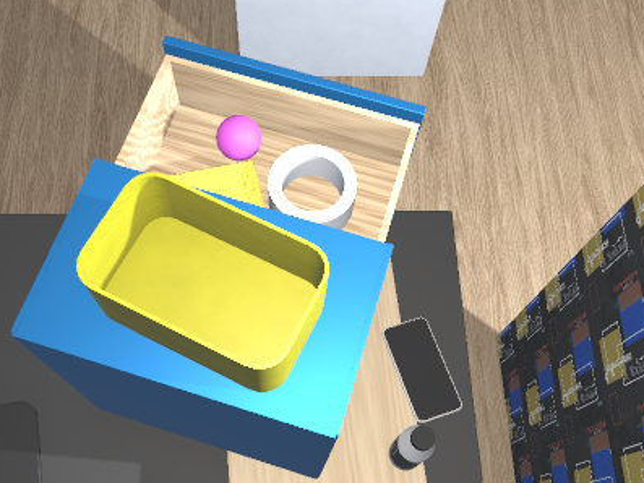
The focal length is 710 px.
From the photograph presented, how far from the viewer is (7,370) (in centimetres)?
102.1

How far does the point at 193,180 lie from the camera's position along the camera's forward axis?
2.812ft

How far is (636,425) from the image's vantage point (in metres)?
1.15

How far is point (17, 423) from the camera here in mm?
980

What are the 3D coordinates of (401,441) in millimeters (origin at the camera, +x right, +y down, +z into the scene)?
(102, 261, 905)

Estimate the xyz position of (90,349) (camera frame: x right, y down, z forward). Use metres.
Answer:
(-0.227, 0.106, 0.678)

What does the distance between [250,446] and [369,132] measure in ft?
1.38

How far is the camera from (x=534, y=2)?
7.792 feet

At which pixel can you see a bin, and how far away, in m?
(206,279), 0.713 m

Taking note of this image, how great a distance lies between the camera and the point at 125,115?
2.11 metres

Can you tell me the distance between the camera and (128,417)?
0.99 metres

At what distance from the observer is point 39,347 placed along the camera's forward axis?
0.69m
